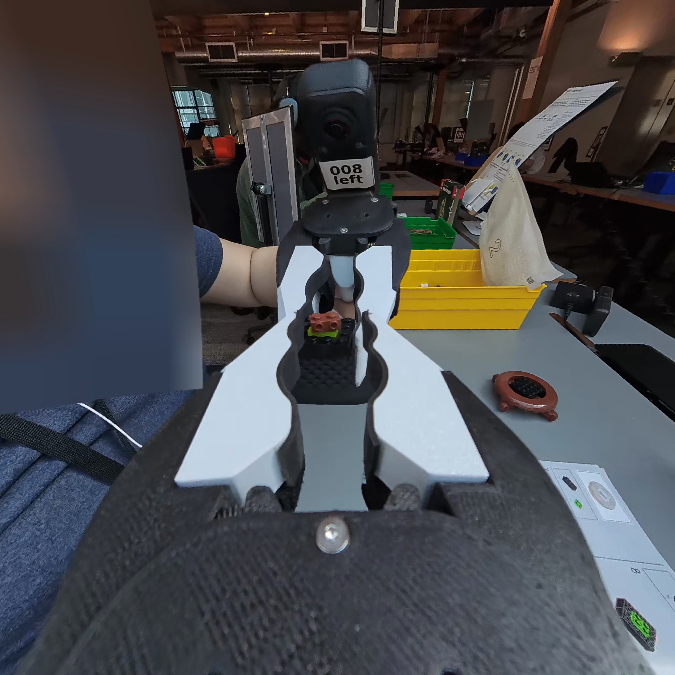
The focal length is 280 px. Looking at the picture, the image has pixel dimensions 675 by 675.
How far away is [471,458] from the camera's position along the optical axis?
0.219 feet

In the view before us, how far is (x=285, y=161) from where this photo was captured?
64.0 cm

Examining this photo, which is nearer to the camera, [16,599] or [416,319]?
[16,599]

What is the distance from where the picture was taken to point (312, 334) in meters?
0.158

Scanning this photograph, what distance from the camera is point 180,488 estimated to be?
2.42 inches

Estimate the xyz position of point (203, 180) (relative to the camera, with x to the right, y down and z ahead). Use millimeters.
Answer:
(-562, -658, 1184)

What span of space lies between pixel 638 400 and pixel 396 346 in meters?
0.534

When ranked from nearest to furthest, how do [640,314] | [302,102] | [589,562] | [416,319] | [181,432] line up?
[589,562], [181,432], [302,102], [416,319], [640,314]

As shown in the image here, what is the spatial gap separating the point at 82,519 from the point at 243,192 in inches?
42.03

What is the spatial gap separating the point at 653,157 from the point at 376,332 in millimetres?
3871

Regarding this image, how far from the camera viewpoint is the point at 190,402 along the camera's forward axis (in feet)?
0.270

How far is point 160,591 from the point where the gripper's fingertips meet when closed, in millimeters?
124

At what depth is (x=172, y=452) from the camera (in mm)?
68

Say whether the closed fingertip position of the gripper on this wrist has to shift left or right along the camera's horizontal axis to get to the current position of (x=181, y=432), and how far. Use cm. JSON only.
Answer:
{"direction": "left", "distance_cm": 3.9}

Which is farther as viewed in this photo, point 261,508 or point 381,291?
point 381,291

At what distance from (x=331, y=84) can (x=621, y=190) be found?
2.664m

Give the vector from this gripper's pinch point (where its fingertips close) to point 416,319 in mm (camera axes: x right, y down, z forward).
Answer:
(160, -23, 416)

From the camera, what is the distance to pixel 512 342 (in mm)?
543

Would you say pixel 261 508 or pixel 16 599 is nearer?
pixel 261 508

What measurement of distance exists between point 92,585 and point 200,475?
0.072 feet

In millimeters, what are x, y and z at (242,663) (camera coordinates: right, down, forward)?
(-13, 43, 38)

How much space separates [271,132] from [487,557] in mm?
802

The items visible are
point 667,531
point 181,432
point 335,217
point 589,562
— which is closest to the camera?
point 589,562

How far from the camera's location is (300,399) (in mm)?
428

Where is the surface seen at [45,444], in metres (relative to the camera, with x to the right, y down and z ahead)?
(-0.207, 0.076, 0.201)

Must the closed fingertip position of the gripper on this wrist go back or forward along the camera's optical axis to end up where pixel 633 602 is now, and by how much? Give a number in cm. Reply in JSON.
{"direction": "forward", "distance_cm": 8.1}

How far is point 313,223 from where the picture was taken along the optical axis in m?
0.218
